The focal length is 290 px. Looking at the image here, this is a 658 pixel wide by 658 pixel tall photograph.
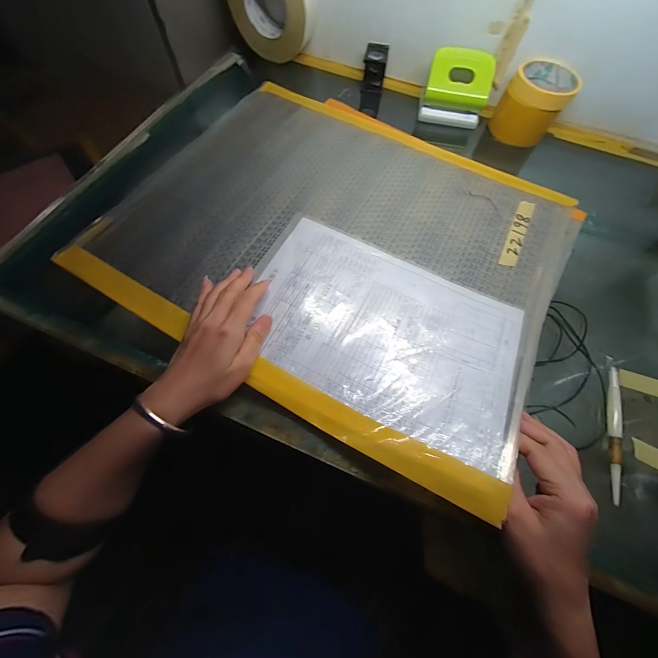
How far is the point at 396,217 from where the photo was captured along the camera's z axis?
39.2 cm

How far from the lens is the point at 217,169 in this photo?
422 millimetres

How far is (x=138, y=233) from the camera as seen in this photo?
1.200 feet

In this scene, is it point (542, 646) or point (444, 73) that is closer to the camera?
point (542, 646)

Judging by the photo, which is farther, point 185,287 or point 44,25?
point 44,25

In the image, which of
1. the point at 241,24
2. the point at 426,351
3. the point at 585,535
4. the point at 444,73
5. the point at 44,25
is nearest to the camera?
the point at 585,535

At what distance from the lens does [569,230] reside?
0.40 metres

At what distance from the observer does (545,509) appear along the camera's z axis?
217 mm

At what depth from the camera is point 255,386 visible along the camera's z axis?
0.950 feet

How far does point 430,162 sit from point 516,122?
0.17m

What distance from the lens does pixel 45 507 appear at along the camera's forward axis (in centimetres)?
22.7

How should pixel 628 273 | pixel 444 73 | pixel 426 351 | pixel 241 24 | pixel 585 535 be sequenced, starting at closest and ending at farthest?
pixel 585 535
pixel 426 351
pixel 444 73
pixel 241 24
pixel 628 273

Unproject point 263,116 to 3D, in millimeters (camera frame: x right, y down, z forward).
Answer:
(-108, -353, 474)

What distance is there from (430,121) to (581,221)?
0.29 metres

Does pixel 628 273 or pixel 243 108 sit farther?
pixel 628 273

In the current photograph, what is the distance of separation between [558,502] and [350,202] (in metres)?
0.38

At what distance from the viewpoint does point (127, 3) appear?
2.969ft

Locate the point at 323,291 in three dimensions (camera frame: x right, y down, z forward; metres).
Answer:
(-0.007, -0.044, 0.337)

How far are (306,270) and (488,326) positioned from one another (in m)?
0.22

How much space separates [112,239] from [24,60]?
0.99m

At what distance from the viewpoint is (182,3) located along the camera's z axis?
615 mm

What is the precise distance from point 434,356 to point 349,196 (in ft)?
0.82

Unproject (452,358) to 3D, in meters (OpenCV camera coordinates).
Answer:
(0.132, 0.032, 0.306)
